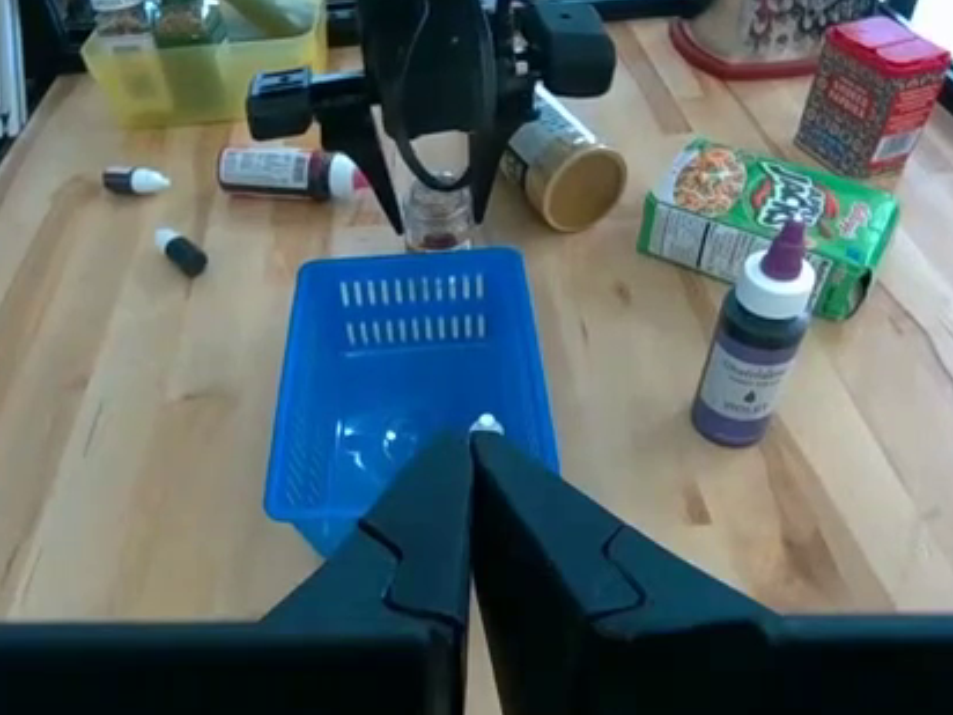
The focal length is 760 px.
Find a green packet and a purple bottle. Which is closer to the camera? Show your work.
Green packet: pixel (729, 193), depth ≈ 42.5 cm
Purple bottle: pixel (766, 308), depth ≈ 29.7 cm
Compare the depths: 29.7 < 42.5
Closer to the camera: purple bottle
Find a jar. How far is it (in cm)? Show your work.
Position in the image: (123, 3)
Edges: (91, 4), (156, 4)
Span in pixels = 156 - 91 = 65 px
True span ≈ 4.7 cm
Distance from the camera = focal length × true span / span in pixels = 760 × 4.7 / 65 = 55.0 cm
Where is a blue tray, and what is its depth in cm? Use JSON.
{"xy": [410, 343], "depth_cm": 41.2}
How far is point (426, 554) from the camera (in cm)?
6.9
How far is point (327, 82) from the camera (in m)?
0.377
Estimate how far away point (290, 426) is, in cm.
31.8
